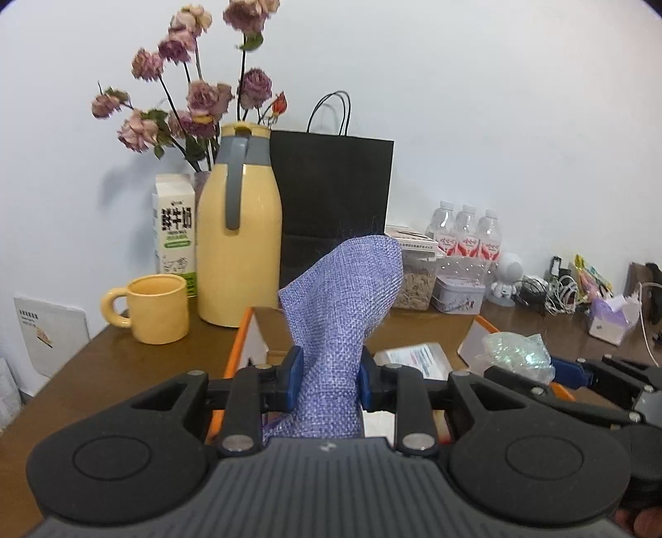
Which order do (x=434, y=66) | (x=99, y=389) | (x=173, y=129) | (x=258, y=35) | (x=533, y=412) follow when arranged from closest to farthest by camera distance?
(x=533, y=412) < (x=99, y=389) < (x=258, y=35) < (x=173, y=129) < (x=434, y=66)

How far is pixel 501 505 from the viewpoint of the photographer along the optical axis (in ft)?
0.119

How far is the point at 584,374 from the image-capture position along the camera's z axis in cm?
14.3

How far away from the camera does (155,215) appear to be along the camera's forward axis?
49.1 centimetres

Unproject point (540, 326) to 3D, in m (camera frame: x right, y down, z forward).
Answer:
(0.485, 0.113, 0.581)

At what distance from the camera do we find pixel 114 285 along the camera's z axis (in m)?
0.697

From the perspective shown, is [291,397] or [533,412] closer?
[533,412]

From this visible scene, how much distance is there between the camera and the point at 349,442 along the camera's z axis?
0.198 feet

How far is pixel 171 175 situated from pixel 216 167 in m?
0.146

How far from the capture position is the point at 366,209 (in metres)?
0.566

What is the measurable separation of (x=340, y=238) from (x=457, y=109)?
434 millimetres

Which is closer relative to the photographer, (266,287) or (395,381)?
(395,381)

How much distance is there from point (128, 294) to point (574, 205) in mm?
1089

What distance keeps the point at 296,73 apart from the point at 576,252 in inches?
36.70

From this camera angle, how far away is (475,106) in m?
0.610

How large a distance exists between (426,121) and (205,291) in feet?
1.931

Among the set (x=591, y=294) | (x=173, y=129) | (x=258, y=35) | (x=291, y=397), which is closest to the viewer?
(x=291, y=397)

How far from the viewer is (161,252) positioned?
19.64 inches

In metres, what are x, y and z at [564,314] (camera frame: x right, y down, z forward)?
(0.646, 0.103, 0.661)

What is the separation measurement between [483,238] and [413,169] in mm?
235

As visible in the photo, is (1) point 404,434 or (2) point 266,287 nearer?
(1) point 404,434

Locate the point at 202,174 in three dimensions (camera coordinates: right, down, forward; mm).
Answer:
(-234, -190, 520)

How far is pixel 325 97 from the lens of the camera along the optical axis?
582mm
